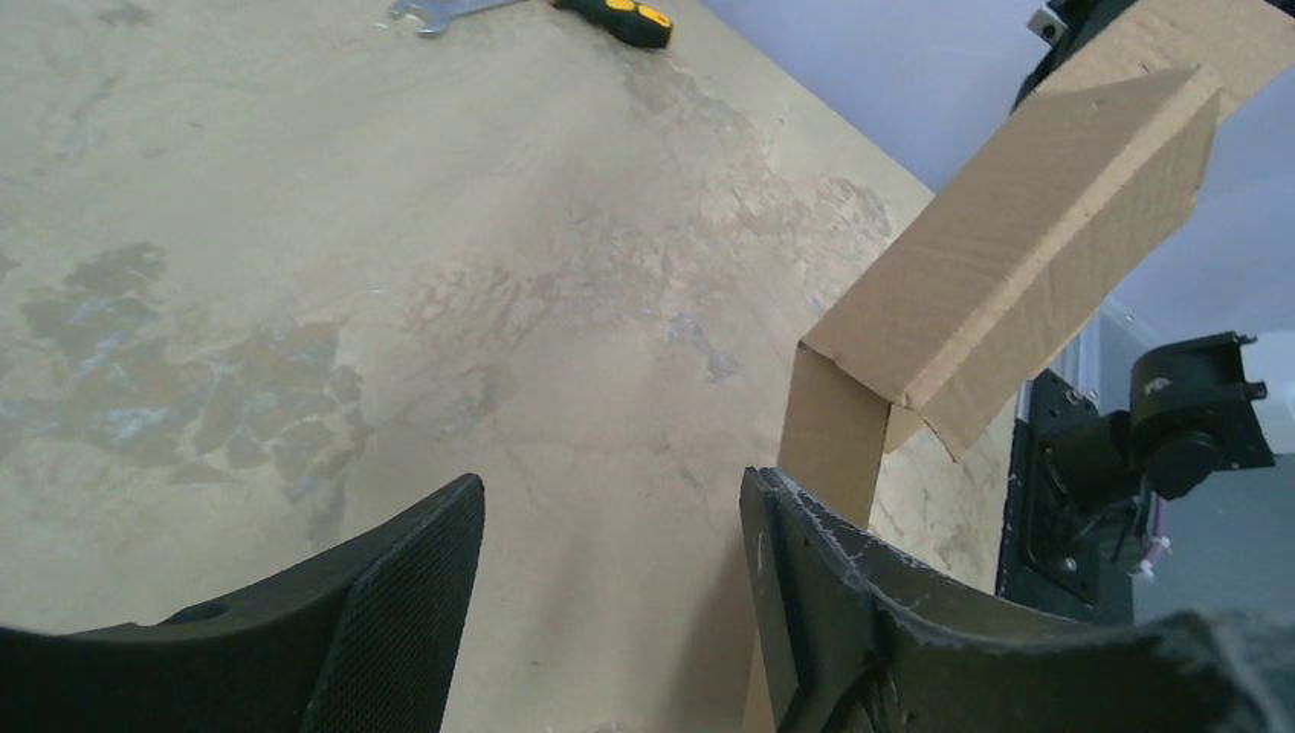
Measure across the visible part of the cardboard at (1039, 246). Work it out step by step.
True span ≈ 5.4 cm
Edge pixels: (961, 171), (1099, 303)
Span in the image = √((1099 - 961)² + (303 - 171)²) = 191 px
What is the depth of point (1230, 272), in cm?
64.6
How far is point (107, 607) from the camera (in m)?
0.245
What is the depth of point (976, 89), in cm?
62.8
